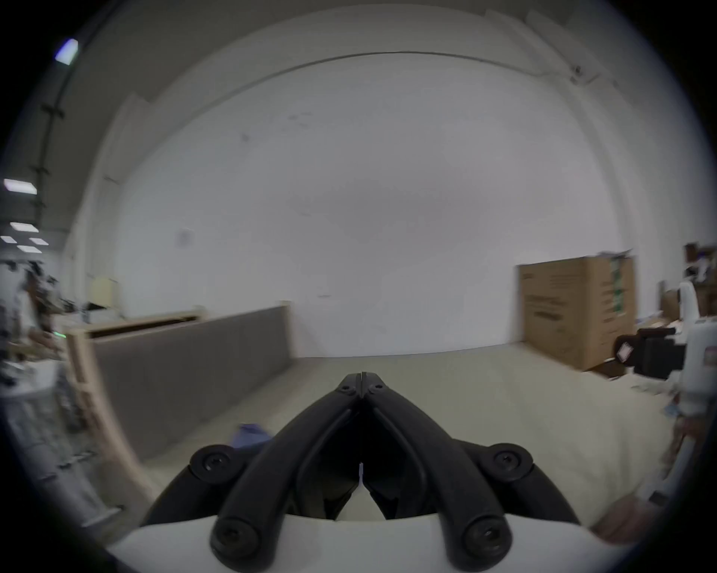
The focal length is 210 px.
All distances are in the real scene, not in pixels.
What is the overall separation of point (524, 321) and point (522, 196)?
853mm

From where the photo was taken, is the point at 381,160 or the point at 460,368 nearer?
the point at 460,368

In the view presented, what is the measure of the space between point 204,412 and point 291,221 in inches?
47.00

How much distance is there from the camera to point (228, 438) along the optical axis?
1.536 ft

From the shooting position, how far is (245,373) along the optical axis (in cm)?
79.8

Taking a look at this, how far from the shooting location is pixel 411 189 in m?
1.217

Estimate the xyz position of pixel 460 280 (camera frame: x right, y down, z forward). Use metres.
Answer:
(0.613, -0.043, 1.187)

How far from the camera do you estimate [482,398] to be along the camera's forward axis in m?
0.606

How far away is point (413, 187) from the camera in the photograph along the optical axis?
121.4 centimetres

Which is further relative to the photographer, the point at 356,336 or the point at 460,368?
the point at 356,336

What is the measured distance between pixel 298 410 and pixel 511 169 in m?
1.893

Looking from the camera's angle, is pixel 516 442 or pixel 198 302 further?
pixel 198 302

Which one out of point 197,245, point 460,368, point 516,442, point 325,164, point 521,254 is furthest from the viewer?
point 197,245

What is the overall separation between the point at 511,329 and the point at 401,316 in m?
0.746

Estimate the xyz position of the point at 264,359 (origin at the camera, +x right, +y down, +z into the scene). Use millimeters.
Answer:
(-473, 358, 958)

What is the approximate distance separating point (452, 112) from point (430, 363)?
176.6 centimetres

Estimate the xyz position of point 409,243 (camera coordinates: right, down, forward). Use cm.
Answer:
(30.2, -26.6, 122.8)

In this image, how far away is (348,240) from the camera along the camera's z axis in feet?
4.200

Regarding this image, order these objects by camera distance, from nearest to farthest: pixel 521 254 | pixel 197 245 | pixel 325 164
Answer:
pixel 521 254, pixel 325 164, pixel 197 245

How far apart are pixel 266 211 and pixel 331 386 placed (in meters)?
1.218

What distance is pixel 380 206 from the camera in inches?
49.11

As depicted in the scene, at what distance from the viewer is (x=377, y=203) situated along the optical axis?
1.248m

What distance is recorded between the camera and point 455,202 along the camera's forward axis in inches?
46.42
